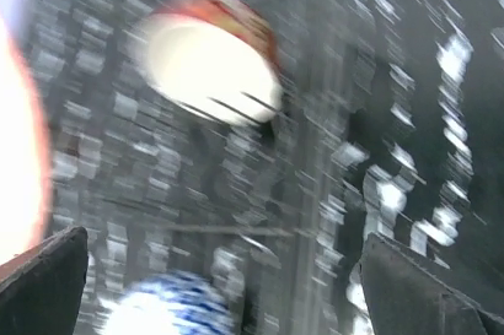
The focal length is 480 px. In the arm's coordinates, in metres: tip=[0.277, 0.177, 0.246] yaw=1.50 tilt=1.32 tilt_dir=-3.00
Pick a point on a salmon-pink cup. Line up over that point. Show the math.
Salmon-pink cup: pixel (208, 52)
Going straight down, the gripper lands at: (443, 308)
Error right in the picture: about -0.107 m
Error up in the picture: about 0.187 m
Picture right, in the arm's axes = (cos(yaw), sin(yaw)) = (cos(1.50), sin(1.50)) = (0.071, 0.997)
Picture up, in the arm's axes = (-sin(yaw), cos(yaw)) = (-0.997, 0.071)
Move = error right * picture right + error up * picture up = -0.107 * (0.071, 0.997) + 0.187 * (-0.997, 0.071) = (-0.194, -0.093) m
Target = tip + move = (0.277, 0.177) + (-0.194, -0.093) = (0.083, 0.084) m
Distance to move = sqrt((-0.194)^2 + (-0.093)^2) = 0.215 m
Lined up before moving (within 0.02 m)? 0.215 >= 0.02, so no
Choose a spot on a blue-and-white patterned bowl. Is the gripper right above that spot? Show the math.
Blue-and-white patterned bowl: pixel (169, 329)
Going straight down, the gripper lands at: (443, 308)
Error right in the picture: about -0.183 m
Error up in the picture: about -0.008 m
Picture right, in the arm's axes = (cos(yaw), sin(yaw)) = (cos(1.50), sin(1.50)) = (0.071, 0.997)
Picture up, in the arm's axes = (-sin(yaw), cos(yaw)) = (-0.997, 0.071)
Move = error right * picture right + error up * picture up = -0.183 * (0.071, 0.997) + (-0.008) * (-0.997, 0.071) = (-0.005, -0.183) m
Target = tip + move = (0.277, 0.177) + (-0.005, -0.183) = (0.272, -0.006) m
Distance to move = sqrt((-0.005)^2 + (-0.183)^2) = 0.183 m
Lined up (within 0.02 m)? 0.183 >= 0.02, so no
